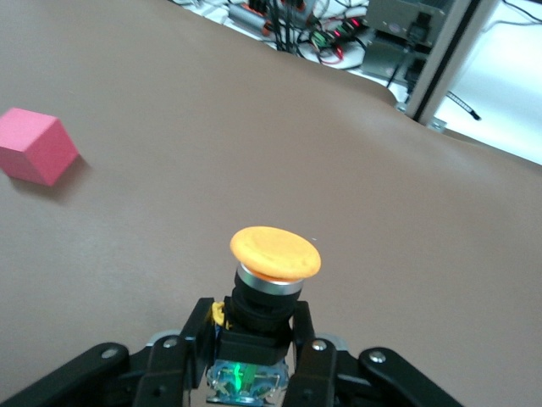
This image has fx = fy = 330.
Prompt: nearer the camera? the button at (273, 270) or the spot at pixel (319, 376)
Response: The spot at pixel (319, 376) is closer.

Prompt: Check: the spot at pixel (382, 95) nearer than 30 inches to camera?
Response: Yes.

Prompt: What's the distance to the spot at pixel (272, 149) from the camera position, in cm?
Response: Its depth is about 44.4 centimeters.

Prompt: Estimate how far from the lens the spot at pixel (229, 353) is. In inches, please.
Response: Depth: 5.3 inches.

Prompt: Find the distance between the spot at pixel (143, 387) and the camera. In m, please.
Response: Roughly 0.087 meters from the viewpoint.

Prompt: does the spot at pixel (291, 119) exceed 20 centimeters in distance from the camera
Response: Yes.

